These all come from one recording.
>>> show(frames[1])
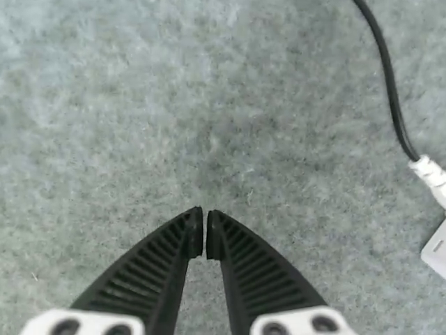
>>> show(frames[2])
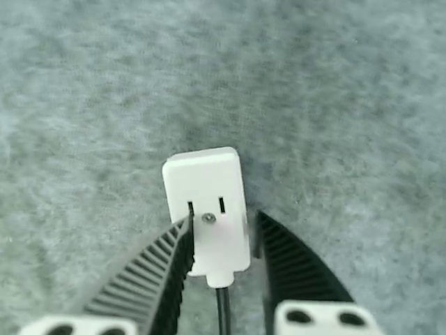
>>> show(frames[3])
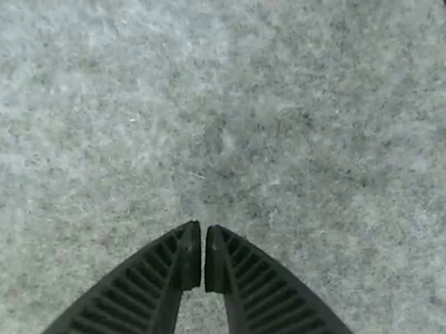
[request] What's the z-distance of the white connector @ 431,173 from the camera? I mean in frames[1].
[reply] In camera coordinates, the white connector @ 431,173 has a depth of 13.5 cm.
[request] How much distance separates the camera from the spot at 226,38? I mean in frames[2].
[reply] From where the picture was taken, the spot at 226,38 is about 12.9 cm away.
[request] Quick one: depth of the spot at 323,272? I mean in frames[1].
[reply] From the look of it, the spot at 323,272 is 15.2 cm from the camera.
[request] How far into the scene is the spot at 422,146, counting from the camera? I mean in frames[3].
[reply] The spot at 422,146 has a depth from the camera of 15.0 cm.
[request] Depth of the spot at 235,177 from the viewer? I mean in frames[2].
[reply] From the look of it, the spot at 235,177 is 11.5 cm from the camera.
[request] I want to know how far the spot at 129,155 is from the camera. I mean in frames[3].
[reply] The estimated depth of the spot at 129,155 from the camera is 14.5 cm.
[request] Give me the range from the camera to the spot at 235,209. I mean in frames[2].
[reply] From the look of it, the spot at 235,209 is 11.8 cm from the camera.
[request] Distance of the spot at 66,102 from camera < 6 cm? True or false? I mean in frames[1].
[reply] false
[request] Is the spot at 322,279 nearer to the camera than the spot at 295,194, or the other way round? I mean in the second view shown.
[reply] Looking at the spot at 295,194 and the spot at 322,279, the camera sits closer to the spot at 322,279.
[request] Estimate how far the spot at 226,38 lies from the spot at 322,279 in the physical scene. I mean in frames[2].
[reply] The distance of the spot at 322,279 from the spot at 226,38 is about 9.6 cm.
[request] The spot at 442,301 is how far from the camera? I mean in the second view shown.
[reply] The distance between the lens and the spot at 442,301 is 15.6 cm.
